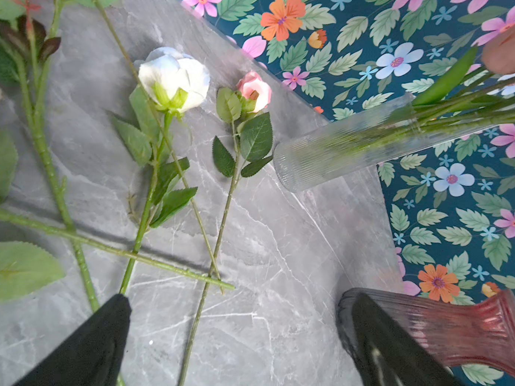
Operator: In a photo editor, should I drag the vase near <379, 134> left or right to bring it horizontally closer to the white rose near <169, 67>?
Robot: left
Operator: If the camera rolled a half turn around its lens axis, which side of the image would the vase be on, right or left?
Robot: left
